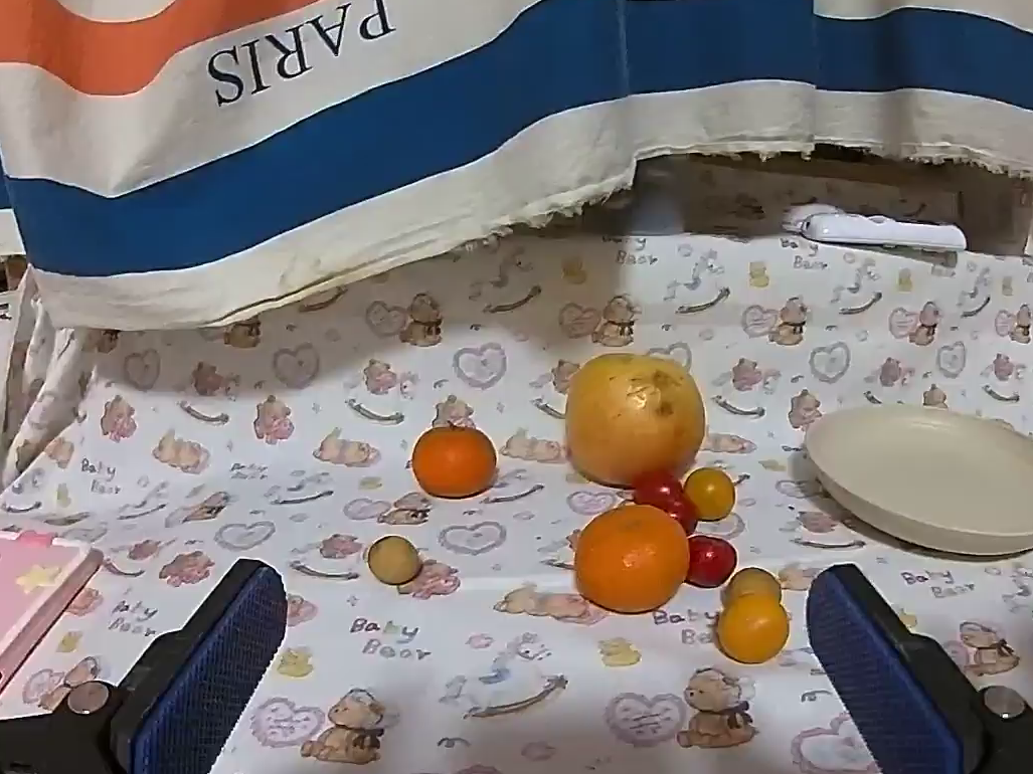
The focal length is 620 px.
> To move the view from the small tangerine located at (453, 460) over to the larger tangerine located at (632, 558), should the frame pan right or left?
right
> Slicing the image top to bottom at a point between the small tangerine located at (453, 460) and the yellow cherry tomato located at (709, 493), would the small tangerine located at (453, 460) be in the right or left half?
left
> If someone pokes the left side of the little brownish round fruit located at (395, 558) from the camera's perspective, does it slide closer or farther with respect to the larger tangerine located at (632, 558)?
closer
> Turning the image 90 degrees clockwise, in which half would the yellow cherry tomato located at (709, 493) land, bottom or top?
bottom
